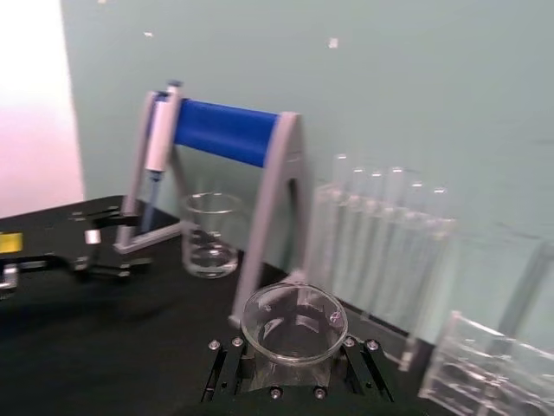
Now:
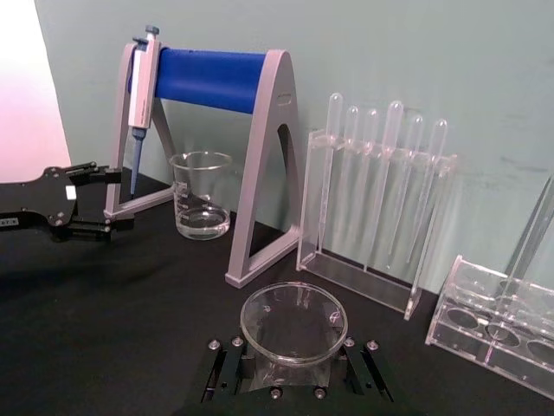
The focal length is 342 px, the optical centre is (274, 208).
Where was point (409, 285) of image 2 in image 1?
[406, 334]
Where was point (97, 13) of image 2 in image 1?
[122, 57]
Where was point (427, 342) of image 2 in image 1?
[420, 395]
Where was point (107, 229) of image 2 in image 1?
[126, 273]
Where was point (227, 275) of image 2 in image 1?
[231, 317]
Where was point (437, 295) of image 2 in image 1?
[432, 346]
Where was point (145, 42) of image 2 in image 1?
[167, 94]
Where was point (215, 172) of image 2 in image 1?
[224, 213]
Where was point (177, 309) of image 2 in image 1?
[183, 351]
